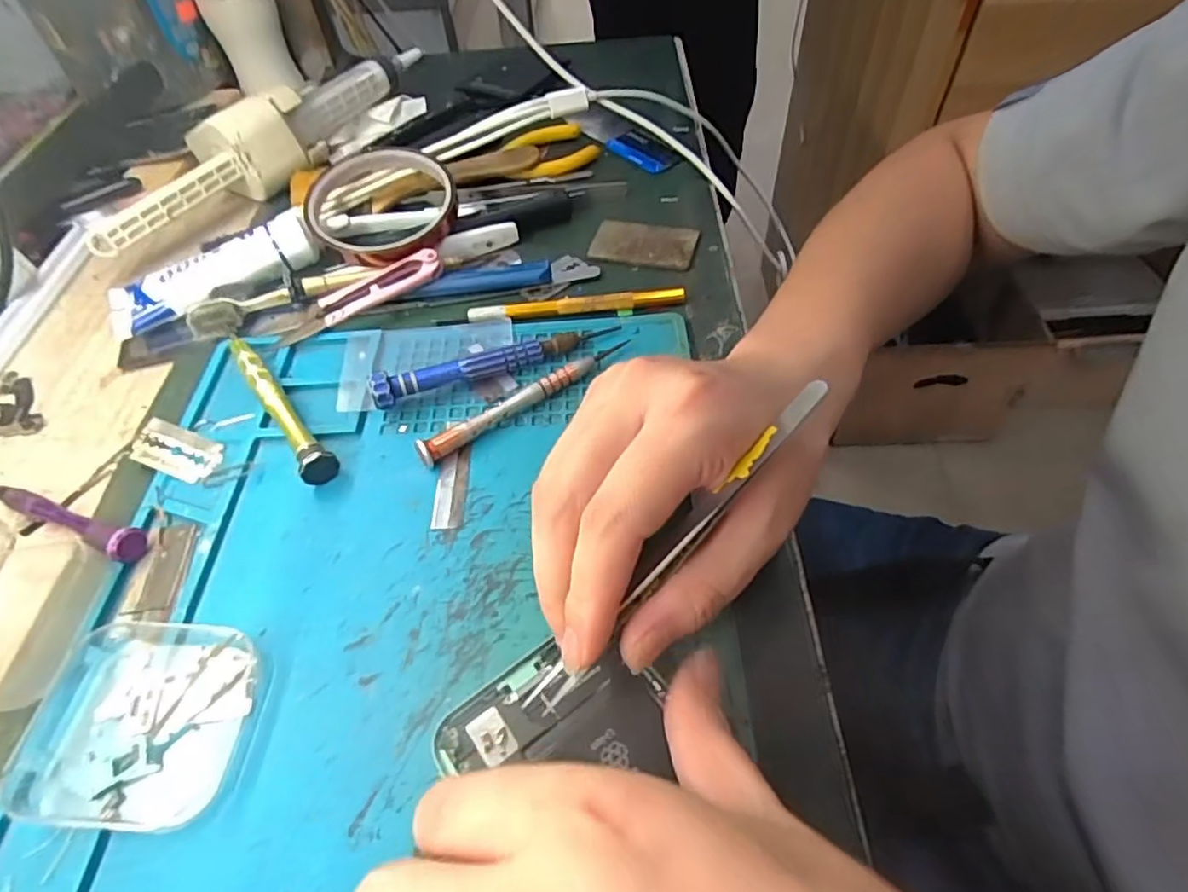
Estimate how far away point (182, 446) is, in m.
0.287
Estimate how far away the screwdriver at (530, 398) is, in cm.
29.6
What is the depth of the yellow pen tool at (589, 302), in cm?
33.3
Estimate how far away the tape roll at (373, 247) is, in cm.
37.4
